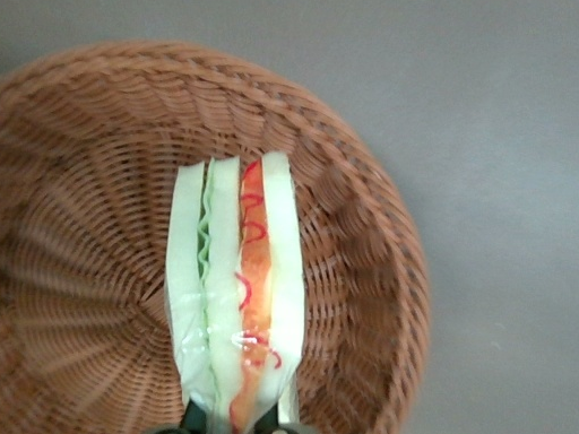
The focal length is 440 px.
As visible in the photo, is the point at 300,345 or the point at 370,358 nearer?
the point at 300,345

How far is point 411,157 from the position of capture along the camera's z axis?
10.62 inches

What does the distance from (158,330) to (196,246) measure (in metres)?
0.15

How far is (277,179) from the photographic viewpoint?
0.503 feet

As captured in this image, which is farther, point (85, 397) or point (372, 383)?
point (85, 397)

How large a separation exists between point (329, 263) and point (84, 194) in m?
0.15

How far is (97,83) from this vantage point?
221 mm

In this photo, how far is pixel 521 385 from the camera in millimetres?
292

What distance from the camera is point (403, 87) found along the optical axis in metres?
0.26

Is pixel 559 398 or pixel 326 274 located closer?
pixel 326 274

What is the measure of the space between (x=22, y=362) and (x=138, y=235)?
0.12m

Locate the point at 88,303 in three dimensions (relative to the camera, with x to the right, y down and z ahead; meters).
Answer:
(-0.125, 0.054, 0.271)

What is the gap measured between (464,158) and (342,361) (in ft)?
0.48

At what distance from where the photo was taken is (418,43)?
0.26 metres

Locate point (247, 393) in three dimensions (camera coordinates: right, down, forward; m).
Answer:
(-0.012, 0.051, 0.125)

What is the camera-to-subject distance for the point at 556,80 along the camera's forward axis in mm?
261

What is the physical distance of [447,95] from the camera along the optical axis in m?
0.26

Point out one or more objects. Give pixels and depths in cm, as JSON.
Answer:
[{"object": "sandwich", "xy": [235, 281], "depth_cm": 13.6}, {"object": "round reddish-brown basket", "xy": [53, 235], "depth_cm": 26.6}]
